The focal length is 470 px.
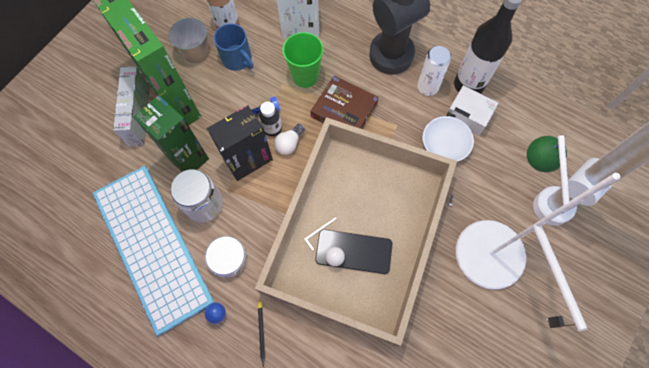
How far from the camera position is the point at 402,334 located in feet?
2.918

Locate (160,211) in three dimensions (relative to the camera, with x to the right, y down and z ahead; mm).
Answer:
(-363, 60, 1040)

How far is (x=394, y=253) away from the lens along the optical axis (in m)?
1.014

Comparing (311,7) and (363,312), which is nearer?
(363,312)

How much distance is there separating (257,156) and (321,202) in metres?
0.175

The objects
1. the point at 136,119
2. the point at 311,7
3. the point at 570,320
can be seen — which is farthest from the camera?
the point at 311,7

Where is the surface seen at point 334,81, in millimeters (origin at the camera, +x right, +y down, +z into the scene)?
(23, -245, 1127)

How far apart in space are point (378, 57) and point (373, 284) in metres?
0.542

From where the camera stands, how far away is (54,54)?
47.24 inches

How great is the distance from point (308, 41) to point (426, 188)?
1.440 ft

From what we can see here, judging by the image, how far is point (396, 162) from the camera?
1086mm

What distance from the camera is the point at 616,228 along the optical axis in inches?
40.59

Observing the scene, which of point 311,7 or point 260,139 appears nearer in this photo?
point 260,139

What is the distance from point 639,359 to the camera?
1579mm

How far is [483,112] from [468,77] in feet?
0.282

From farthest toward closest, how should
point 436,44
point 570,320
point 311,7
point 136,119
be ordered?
point 436,44
point 311,7
point 570,320
point 136,119

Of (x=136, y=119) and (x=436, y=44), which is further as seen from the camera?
(x=436, y=44)

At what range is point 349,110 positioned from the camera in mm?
1100

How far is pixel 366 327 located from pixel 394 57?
24.94 inches

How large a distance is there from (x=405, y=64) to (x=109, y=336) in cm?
89.5

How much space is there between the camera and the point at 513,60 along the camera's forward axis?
1.979 meters

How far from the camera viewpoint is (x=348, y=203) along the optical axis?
3.457 ft

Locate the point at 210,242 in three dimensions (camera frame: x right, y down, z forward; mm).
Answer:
(-249, 128, 1030)
